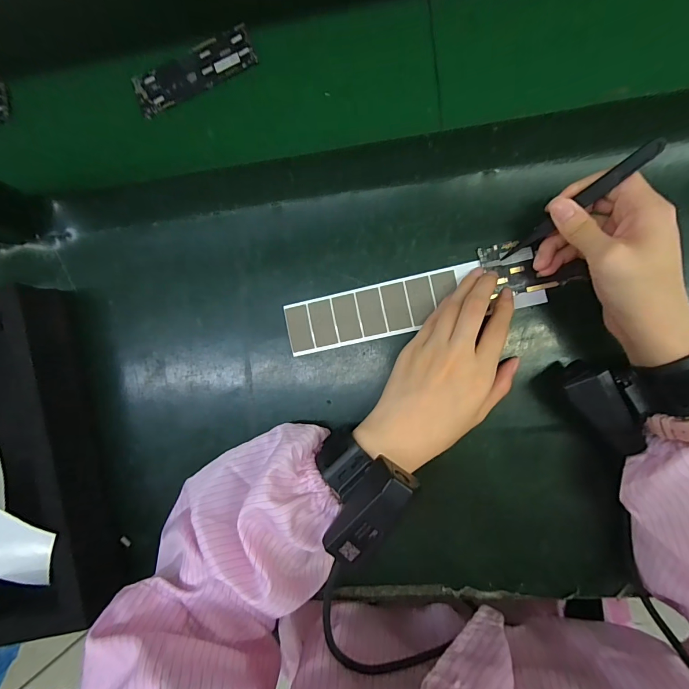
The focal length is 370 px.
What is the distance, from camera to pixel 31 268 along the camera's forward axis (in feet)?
1.18

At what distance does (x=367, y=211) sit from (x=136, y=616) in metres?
0.35

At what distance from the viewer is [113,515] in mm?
340

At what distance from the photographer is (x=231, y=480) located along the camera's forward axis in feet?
0.96

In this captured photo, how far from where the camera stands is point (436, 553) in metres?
0.32

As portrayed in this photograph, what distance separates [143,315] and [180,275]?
0.05 m

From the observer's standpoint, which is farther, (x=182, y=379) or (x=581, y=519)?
(x=182, y=379)

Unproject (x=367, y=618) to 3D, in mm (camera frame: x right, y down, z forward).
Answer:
(19, 218, 294)

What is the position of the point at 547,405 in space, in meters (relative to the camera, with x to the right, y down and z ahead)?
(0.166, 0.050, 0.302)

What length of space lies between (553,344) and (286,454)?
0.753ft

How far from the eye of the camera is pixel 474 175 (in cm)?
31.1

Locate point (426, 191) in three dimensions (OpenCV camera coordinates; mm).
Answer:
(70, -131, 316)

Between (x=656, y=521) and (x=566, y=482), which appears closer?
(x=656, y=521)

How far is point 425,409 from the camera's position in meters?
0.27

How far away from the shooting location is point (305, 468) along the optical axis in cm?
28.1

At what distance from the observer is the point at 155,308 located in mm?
351

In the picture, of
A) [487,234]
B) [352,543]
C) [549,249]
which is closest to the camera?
[352,543]

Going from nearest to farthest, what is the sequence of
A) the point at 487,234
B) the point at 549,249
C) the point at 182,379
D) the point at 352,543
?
the point at 352,543, the point at 549,249, the point at 487,234, the point at 182,379

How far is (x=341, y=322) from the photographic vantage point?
32.4 cm

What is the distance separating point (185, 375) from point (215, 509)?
0.12 metres

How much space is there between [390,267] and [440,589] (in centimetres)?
27.6

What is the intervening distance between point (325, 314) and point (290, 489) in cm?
14.6

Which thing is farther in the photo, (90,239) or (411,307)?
(90,239)
